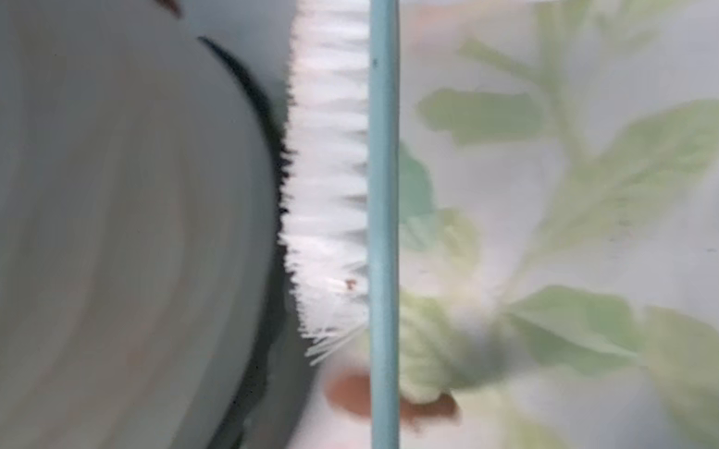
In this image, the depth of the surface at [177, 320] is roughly 17 centimetres.
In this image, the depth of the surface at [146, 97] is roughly 17 centimetres.
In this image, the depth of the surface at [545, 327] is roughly 17 centimetres.
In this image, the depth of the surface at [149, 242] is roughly 17 centimetres.
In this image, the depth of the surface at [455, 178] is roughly 20 centimetres.
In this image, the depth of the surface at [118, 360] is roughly 16 centimetres.
